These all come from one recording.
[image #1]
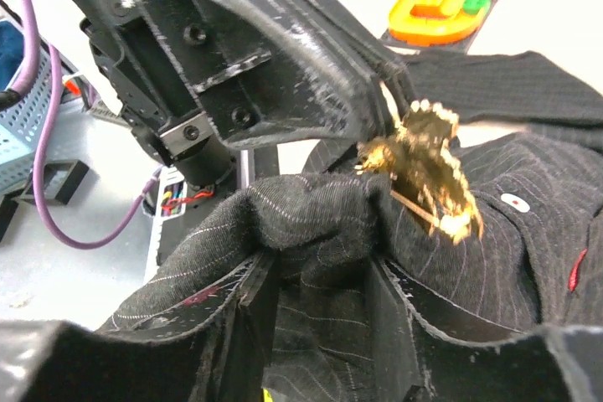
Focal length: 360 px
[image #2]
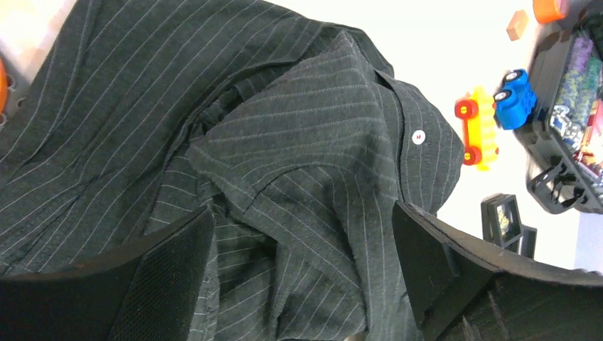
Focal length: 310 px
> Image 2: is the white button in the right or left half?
right
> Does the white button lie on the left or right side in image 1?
right
